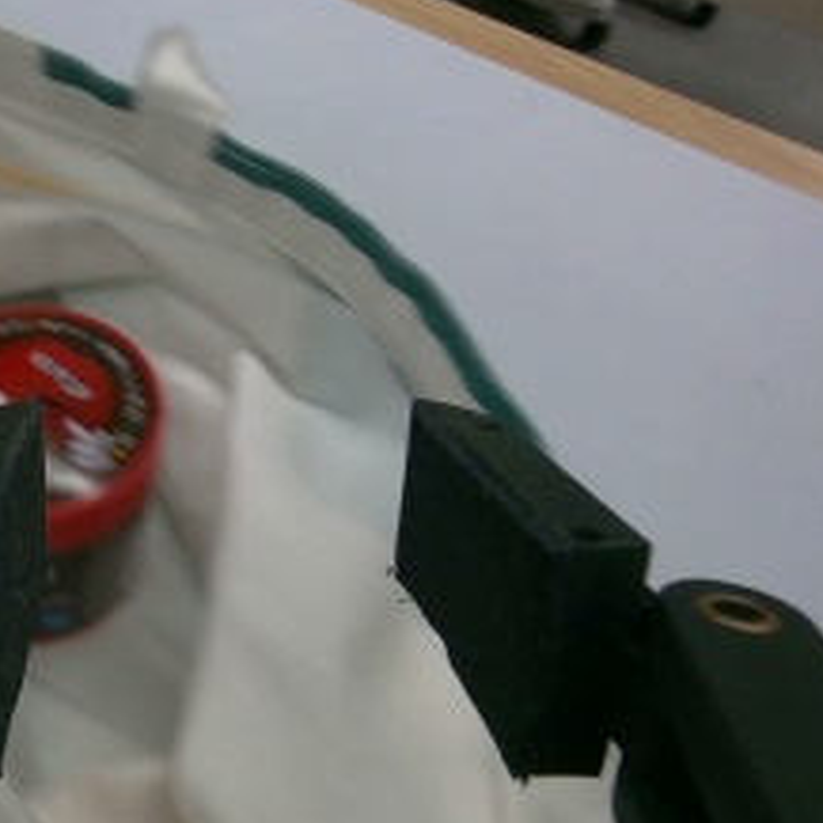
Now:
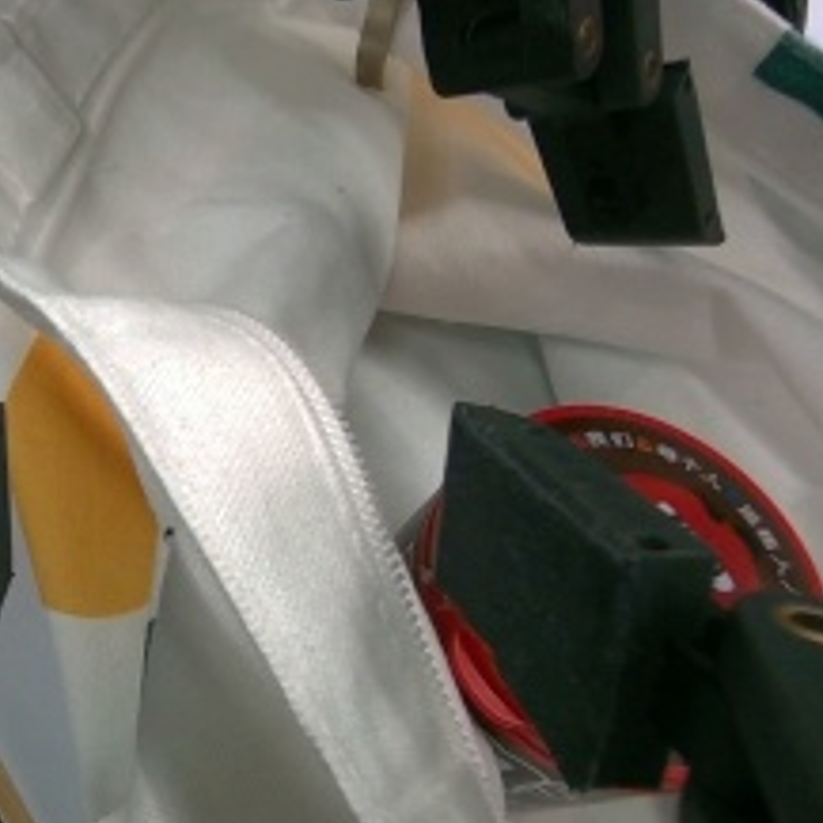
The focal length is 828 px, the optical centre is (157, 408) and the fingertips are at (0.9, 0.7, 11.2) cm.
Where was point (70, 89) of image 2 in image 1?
out of view
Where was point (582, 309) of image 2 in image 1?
[44, 259]
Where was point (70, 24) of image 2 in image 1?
out of view
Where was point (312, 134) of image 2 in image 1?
out of view
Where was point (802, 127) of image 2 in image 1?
[75, 97]
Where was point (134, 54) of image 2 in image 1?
out of view
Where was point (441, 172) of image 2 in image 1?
out of view
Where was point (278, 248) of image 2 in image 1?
out of view
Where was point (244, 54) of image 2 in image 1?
out of view
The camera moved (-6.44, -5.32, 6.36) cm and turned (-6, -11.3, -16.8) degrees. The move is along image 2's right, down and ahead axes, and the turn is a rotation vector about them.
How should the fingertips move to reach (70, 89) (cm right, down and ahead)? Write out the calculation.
Match in image 1: out of view, so can't triangulate
Depth by eye ≈ 20.5 cm
Right of the camera = (x - centre x) * depth / focal length = (70 - 157) * 20.5 / 828 = -2.2 cm
Down from the camera = (y - centre y) * depth / focal length = (89 - 408) * 20.5 / 828 = -7.9 cm
From the fingertips = (right, down, depth) - fingertips = (-2.2, -7.9, 20.5) - (0.9, 0.7, 11.2) = (-3.1, -8.6, 9.3) cm
Between the fingers? no
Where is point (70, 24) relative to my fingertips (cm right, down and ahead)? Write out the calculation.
Match in image 1: out of view, so can't triangulate
Depth by eye ≈ 20.2 cm
Right of the camera = (x - centre x) * depth / focal length = (70 - 157) * 20.2 / 828 = -2.1 cm
Down from the camera = (y - centre y) * depth / focal length = (24 - 408) * 20.2 / 828 = -9.4 cm
From the fingertips = (right, down, depth) - fingertips = (-2.1, -9.4, 20.2) - (0.9, 0.7, 11.2) = (-3.0, -10.1, 9.0) cm
Between the fingers? no
